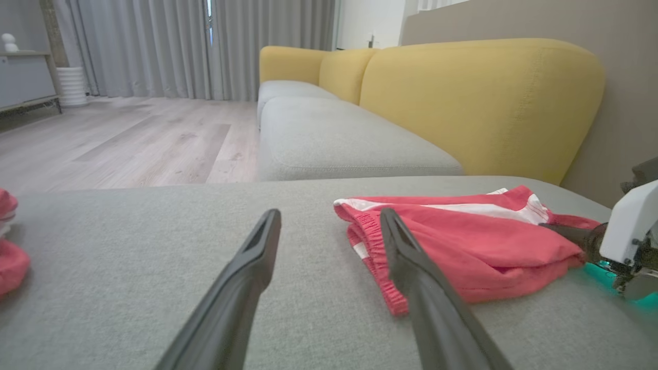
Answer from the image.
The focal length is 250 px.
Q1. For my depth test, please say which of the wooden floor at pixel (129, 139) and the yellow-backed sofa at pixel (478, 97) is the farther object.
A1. I think the wooden floor.

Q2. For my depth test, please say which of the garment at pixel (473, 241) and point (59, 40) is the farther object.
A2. I think point (59, 40).

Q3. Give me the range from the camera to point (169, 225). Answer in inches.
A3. Roughly 10.6 in from the viewpoint.

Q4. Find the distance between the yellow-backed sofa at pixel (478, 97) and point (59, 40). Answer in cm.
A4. The distance is about 348.0 cm.

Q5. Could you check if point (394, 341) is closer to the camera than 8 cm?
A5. No.

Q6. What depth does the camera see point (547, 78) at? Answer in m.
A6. About 0.584 m from the camera.

